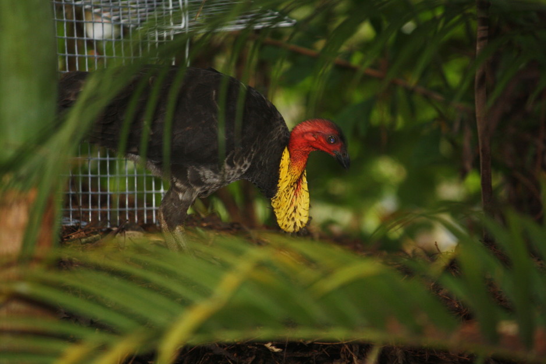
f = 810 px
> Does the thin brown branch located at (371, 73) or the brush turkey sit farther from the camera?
the thin brown branch
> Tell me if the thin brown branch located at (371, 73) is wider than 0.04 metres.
no
